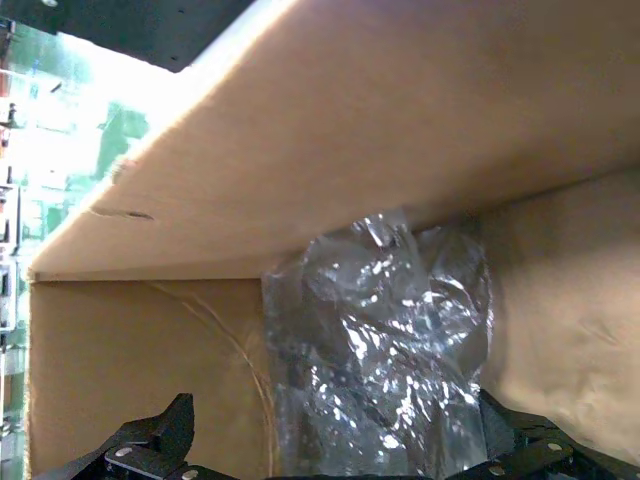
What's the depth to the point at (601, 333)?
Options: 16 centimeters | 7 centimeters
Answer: 16 centimeters
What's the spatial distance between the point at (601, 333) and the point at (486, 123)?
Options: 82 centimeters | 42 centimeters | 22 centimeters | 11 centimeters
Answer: 11 centimeters
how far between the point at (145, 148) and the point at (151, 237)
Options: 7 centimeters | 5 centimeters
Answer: 7 centimeters
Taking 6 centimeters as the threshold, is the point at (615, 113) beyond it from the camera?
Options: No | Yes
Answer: Yes
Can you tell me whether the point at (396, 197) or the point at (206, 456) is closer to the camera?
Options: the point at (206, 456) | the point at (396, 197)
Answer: the point at (396, 197)
